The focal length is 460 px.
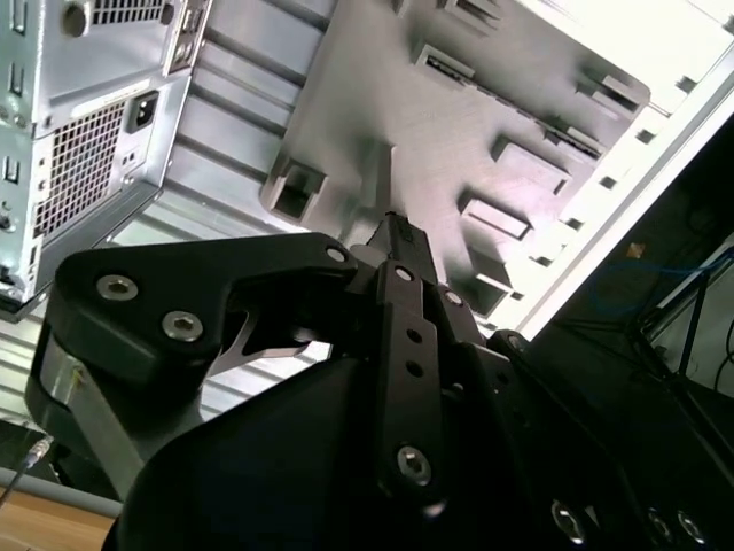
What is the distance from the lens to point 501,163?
1.064 ft

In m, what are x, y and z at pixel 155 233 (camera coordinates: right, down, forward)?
(-0.179, -0.033, 0.385)

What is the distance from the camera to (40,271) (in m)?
0.235

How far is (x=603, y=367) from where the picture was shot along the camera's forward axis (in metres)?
1.394

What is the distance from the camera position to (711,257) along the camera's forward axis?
1.012 m

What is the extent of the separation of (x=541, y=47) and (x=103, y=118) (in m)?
0.272

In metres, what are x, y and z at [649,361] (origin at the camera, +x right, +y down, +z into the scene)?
(0.744, 0.233, 1.178)

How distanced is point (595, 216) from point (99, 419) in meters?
0.372

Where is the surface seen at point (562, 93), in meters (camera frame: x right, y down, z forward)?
(0.135, -0.122, 0.308)

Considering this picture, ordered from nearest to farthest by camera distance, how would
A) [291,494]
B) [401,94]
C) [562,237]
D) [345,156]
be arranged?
[291,494] < [401,94] < [345,156] < [562,237]

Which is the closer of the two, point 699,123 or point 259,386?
point 699,123

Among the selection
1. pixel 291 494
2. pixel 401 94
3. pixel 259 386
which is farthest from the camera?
pixel 259 386

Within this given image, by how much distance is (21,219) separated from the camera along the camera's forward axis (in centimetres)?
19.2

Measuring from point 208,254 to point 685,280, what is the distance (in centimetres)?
124.0

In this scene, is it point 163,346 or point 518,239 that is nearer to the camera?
point 163,346

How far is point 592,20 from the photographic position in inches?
11.35

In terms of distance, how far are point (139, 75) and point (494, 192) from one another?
0.247m

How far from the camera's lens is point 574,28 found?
0.952ft

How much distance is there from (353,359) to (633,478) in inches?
2.36

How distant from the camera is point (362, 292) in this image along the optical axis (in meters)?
0.121

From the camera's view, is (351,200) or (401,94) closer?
(401,94)

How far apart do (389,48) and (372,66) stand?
0.015m

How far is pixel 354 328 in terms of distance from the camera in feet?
0.373
